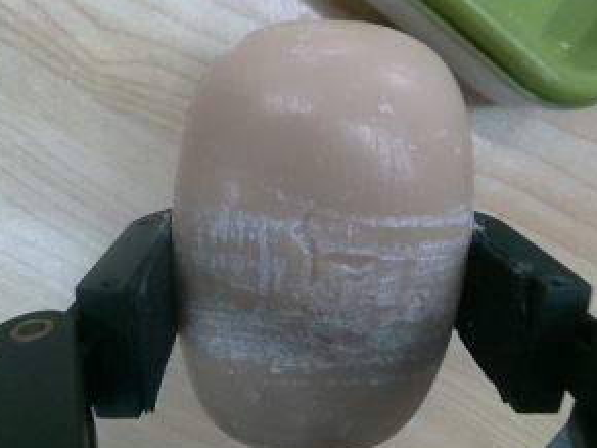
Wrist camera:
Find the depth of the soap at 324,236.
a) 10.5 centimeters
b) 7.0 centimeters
b
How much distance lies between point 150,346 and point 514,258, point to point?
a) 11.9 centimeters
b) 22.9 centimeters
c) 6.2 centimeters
c
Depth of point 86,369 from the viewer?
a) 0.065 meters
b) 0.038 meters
a
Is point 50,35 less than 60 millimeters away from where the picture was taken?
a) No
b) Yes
a
